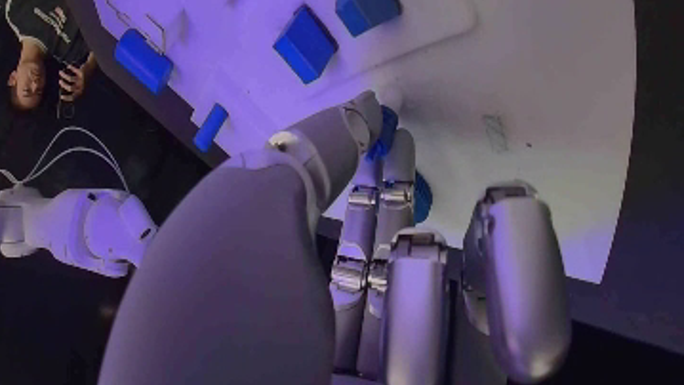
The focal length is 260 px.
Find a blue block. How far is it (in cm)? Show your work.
Position in the image: (303, 44)
Endpoints: (287, 23), (324, 67)
Span in pixels = √((324 − 287)² + (67 − 23)²) = 57 px
True span ≈ 2.1 cm
Depth = focal length × true span / span in pixels = 260 × 2.1 / 57 = 9.6 cm
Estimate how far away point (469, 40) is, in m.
0.074
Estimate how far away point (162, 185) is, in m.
1.102
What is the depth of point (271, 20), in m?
0.112
